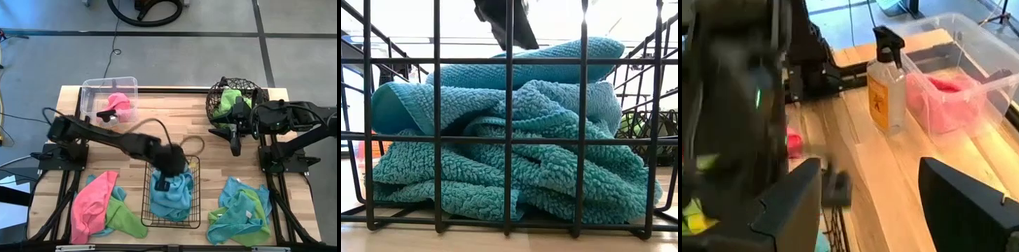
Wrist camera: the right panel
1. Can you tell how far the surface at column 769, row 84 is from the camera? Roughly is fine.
0.26 meters.
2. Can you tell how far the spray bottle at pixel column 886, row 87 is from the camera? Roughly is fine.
0.57 meters.
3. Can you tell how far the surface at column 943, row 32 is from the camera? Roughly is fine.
0.75 meters.
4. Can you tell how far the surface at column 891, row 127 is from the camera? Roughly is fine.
0.64 meters.
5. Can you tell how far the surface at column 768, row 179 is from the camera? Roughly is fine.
0.25 meters.
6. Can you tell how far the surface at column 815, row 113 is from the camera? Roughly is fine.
0.73 meters.
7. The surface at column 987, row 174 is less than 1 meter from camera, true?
Yes.
